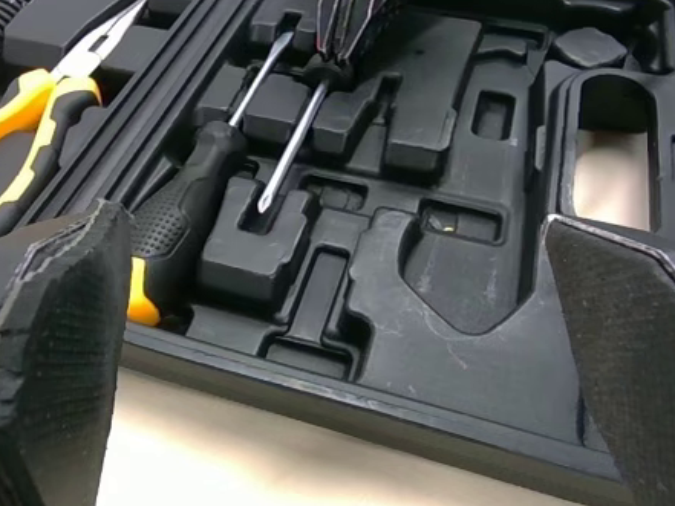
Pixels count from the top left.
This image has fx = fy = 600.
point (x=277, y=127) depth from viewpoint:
225 mm
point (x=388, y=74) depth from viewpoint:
246 mm
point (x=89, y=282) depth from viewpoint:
75 mm
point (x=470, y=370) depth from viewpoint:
159 mm
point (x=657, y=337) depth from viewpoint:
72 mm
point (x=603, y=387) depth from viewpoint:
86 mm
